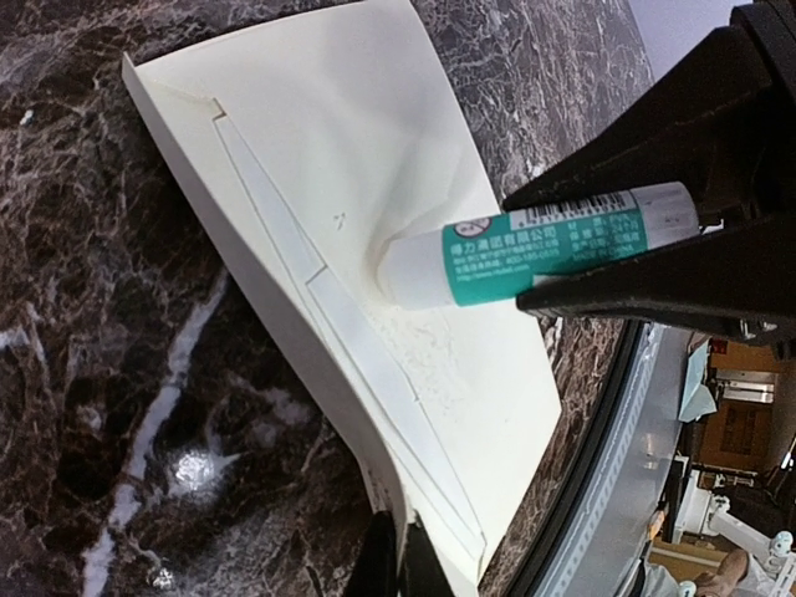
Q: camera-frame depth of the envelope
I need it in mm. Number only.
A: 119
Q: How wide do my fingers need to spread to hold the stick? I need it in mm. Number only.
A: 17
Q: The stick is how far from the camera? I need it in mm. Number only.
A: 97
